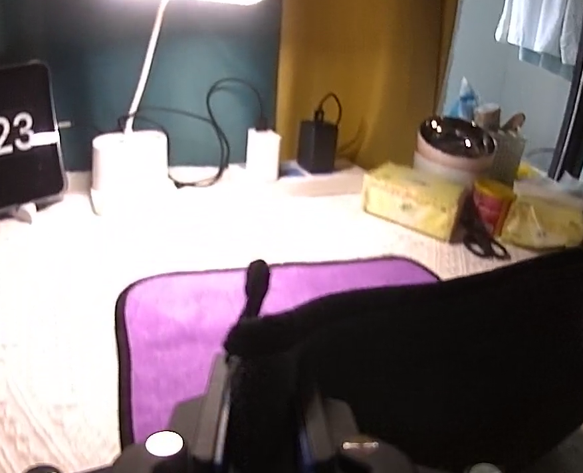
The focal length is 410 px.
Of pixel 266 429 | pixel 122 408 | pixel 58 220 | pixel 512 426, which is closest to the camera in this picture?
pixel 266 429

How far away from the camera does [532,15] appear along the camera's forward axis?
4.846 feet

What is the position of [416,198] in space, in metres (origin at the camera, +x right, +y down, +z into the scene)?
(0.149, -0.046, 0.471)

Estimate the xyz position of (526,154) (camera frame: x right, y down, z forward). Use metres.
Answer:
(1.461, -0.527, 2.194)

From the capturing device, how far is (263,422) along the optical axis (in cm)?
10.9

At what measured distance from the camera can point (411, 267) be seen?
1.328 ft

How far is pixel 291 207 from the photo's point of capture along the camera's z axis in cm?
49.8

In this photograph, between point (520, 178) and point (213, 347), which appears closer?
point (213, 347)

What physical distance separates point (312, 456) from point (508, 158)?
65.0 centimetres

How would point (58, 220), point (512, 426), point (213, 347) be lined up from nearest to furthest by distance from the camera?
1. point (512, 426)
2. point (213, 347)
3. point (58, 220)

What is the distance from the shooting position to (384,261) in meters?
0.409

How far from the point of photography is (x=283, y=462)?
0.362 ft

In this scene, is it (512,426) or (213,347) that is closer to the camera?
(512,426)

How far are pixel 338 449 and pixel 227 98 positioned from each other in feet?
1.641

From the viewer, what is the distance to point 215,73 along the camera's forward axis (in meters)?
0.488

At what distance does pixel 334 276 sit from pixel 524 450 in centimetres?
23.9

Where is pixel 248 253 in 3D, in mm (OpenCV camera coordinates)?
(-41, 16, 393)

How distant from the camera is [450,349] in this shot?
0.142 meters

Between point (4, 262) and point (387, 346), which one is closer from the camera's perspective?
point (387, 346)

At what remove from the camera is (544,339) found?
0.161m

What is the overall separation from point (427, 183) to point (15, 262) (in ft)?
1.546

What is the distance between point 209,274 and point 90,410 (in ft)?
0.548

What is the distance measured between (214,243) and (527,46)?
192.5cm
